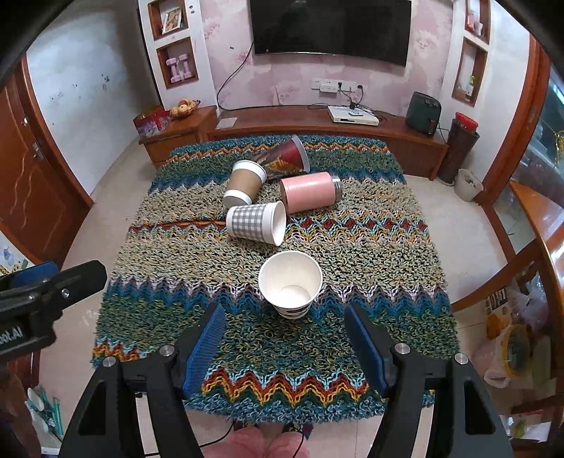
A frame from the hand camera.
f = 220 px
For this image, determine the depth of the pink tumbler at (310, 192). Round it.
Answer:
37cm
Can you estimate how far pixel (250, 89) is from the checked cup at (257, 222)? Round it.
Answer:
155cm
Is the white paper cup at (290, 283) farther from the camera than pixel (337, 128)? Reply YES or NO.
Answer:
NO
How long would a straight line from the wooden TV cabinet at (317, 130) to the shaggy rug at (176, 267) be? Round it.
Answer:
124cm
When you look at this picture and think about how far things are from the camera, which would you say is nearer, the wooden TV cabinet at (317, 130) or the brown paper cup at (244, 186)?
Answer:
the brown paper cup
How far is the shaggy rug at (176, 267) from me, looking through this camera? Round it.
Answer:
36cm
